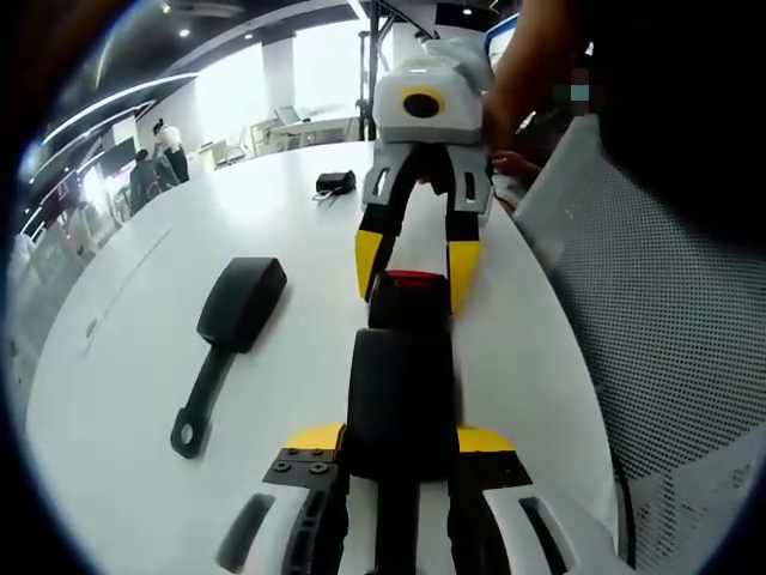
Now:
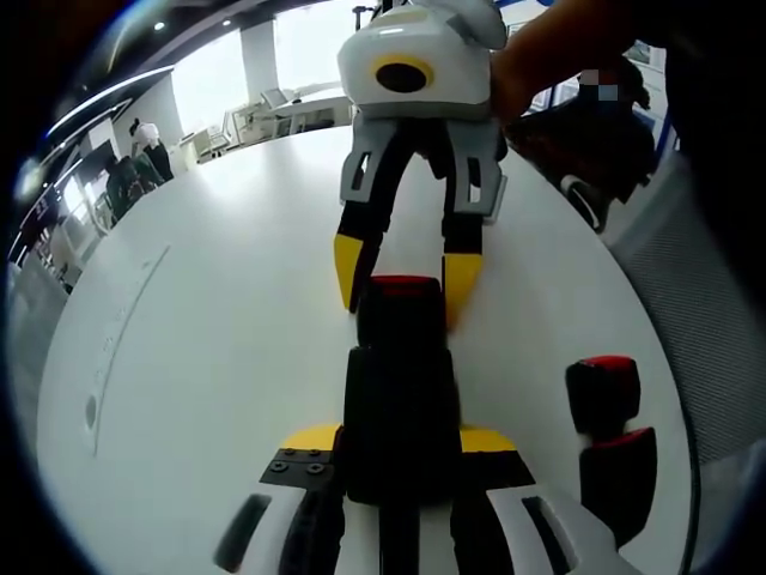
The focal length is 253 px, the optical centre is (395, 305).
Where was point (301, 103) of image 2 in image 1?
[311, 122]
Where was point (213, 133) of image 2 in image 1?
[231, 144]
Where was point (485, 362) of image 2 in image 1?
[318, 275]
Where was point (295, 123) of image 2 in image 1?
[303, 141]
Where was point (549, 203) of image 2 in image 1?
hidden
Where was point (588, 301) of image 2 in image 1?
hidden
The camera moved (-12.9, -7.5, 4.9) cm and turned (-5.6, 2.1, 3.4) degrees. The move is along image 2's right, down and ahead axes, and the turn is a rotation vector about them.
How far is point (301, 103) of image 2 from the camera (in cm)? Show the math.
Same point in image 1: (311, 122)
Lens distortion: too large to triangulate
Depth ≈ 132.5 cm
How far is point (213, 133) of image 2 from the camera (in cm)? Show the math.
Same point in image 1: (231, 144)
Lens distortion: too large to triangulate
Depth ≈ 252.4 cm
